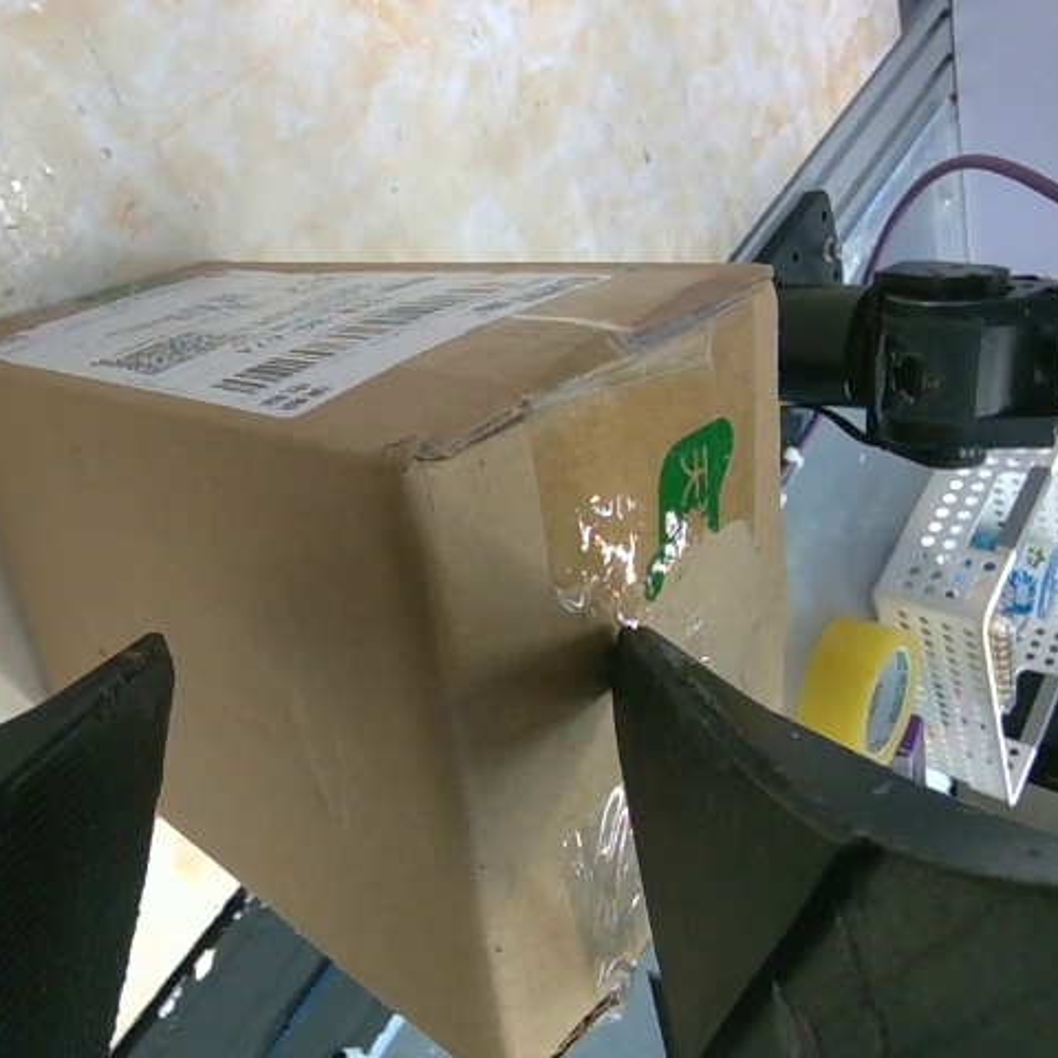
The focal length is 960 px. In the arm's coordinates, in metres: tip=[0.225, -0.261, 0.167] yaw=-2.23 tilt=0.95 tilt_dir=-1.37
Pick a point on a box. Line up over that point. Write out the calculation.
Box: at (371, 474)
Going straight down, the gripper lands at: (397, 652)
Error right in the picture ≈ -0.019 m
Error up in the picture ≈ 0.031 m
Picture right, in the arm's axes = (cos(yaw), sin(yaw)) = (cos(-2.23), sin(-2.23)) = (-0.612, -0.790)
Picture up, in the arm's axes = (-sin(yaw), cos(yaw)) = (0.790, -0.612)
Move = error right * picture right + error up * picture up = -0.019 * (-0.612, -0.790) + 0.031 * (0.790, -0.612) = (0.036, -0.004) m
Goal = tip + move = (0.225, -0.261) + (0.036, -0.004) = (0.261, -0.265) m
Length of the move = sqrt(0.036^2 + (-0.004)^2) = 0.036 m
Already lined up (within 0.02 m)? 0.036 >= 0.02, so no
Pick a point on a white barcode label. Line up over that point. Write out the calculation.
White barcode label: at (261, 342)
Going straight down, the gripper lands at: (397, 652)
Error right in the picture ≈ 0.008 m (as if seen from straight overhead; perspective puts the point's pixel left of the landing spot)
Error up in the picture ≈ 0.047 m
Picture right, in the arm's axes = (cos(yaw), sin(yaw)) = (cos(-2.23), sin(-2.23)) = (-0.612, -0.790)
Picture up, in the arm's axes = (-sin(yaw), cos(yaw)) = (0.790, -0.612)
Move = error right * picture right + error up * picture up = 0.008 * (-0.612, -0.790) + 0.047 * (0.790, -0.612) = (0.032, -0.035) m
Goal = tip + move = (0.225, -0.261) + (0.032, -0.035) = (0.257, -0.296) m
Length of the move = sqrt(0.032^2 + (-0.035)^2) = 0.047 m
Already lined up (within 0.02 m)? 0.047 >= 0.02, so no
